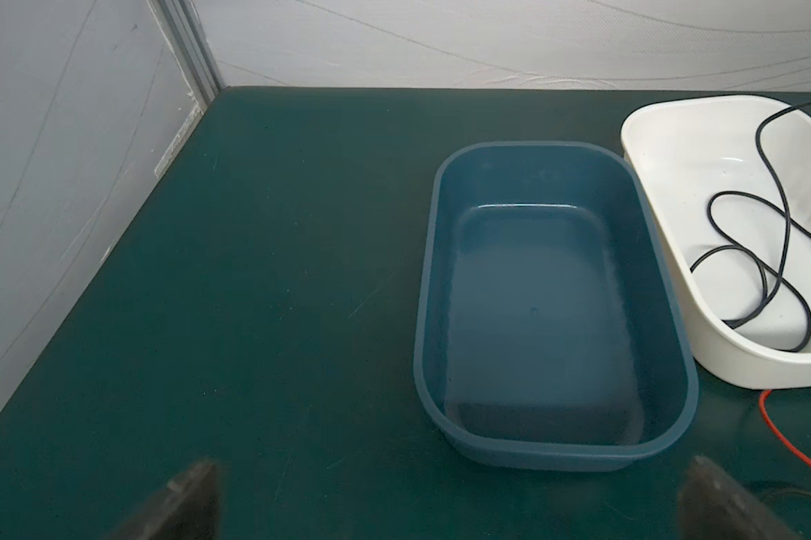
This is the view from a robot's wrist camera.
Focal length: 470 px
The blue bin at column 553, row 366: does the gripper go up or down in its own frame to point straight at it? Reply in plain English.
You'd move down.

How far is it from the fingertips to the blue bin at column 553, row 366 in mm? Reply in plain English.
I'd put it at 260 mm.

